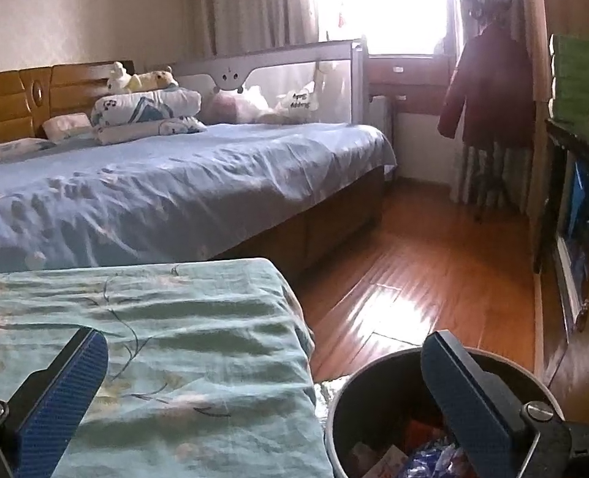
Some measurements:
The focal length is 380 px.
> Pixel (416,180) or pixel (333,257): which one is nearer the camera? Use a full sentence.
Of pixel (416,180) and pixel (333,257), nearest the camera position is pixel (333,257).
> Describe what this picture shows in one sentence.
A gripper's two dark fingers frame a bedroom with a large bed under a bluish cover, a green patterned cloth surface in front, a round trash bin with wrappers in it, and a shiny reddish-brown wood floor.
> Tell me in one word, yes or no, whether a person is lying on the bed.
No
> Compute the depth of the dark round trash bin at (383,420) in camera coordinates. Use a full sentence.
Along the camera's viewing axis, the dark round trash bin at (383,420) is 30.8cm out.
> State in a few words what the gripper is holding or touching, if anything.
Nothing; it is open and empty.
> Is pixel (5,144) less than 90cm from the camera? Yes or no?
no
